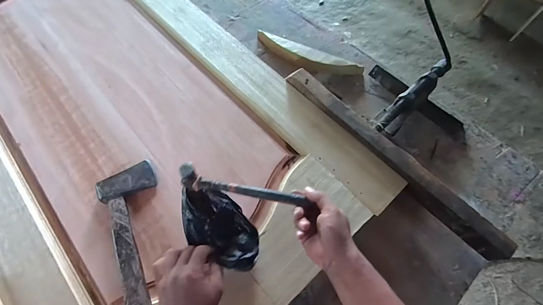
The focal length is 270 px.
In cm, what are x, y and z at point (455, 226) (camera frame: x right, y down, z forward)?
(38.9, 15.6, 57.3)

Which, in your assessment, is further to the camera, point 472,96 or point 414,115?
point 472,96

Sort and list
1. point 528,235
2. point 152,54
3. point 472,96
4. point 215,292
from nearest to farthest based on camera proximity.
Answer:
point 215,292 → point 152,54 → point 528,235 → point 472,96

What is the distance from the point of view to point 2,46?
0.829 meters

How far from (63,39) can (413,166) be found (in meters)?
1.051

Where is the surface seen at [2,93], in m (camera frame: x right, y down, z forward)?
(-0.745, -0.162, 0.749)

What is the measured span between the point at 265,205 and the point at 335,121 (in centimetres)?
26.2

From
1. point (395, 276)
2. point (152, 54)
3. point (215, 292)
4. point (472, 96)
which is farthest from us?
point (472, 96)

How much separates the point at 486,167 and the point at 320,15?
80.86 inches

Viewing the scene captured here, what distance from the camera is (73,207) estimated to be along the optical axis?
606mm

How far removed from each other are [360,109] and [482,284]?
4.027 ft

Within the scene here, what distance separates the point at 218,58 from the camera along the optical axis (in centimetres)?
77.2

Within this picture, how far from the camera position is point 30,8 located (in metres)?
0.903

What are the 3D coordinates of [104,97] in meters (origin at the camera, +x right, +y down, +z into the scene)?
(-0.449, -0.149, 0.731)

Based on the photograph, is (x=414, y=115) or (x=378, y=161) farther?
(x=414, y=115)

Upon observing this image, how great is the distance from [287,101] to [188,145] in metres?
0.271

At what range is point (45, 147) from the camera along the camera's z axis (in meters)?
0.671

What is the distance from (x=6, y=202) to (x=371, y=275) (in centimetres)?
76.7

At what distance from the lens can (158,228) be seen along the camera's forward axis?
1.893 ft

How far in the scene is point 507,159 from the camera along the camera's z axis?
0.720 m

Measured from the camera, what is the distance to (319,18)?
91.69 inches

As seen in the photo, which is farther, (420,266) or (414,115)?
(414,115)

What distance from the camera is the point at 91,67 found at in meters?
0.781
